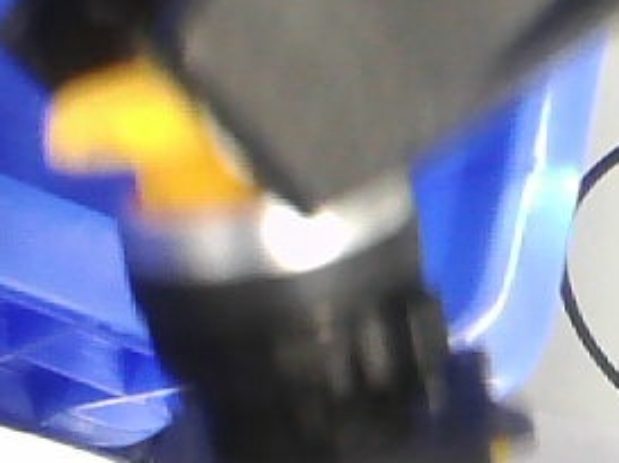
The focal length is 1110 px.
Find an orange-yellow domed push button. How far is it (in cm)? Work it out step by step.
Pixel: (116, 118)
Edge pixels: (82, 77), (179, 211)
Span in the image = √((179 - 82)² + (211 - 77)²) = 165 px
Actual span ≈ 1.6 cm
Depth = focal length · actual span / span in the image = 1110 · 1.6 / 165 = 10.8 cm
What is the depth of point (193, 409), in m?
0.12
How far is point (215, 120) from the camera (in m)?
0.10
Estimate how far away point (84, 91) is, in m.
0.11
